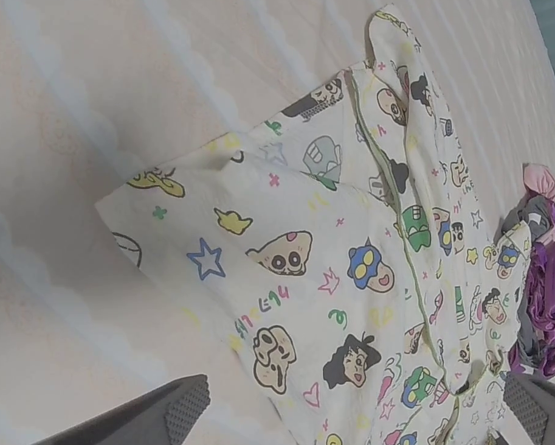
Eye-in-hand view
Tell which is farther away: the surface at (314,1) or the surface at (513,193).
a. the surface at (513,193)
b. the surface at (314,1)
a.

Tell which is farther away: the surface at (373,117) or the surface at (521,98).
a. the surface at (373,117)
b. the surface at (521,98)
b.

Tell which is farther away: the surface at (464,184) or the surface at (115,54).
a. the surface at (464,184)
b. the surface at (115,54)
a.

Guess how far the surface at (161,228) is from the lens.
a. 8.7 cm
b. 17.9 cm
b.

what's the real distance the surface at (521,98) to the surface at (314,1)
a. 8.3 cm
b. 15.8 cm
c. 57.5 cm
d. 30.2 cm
c.

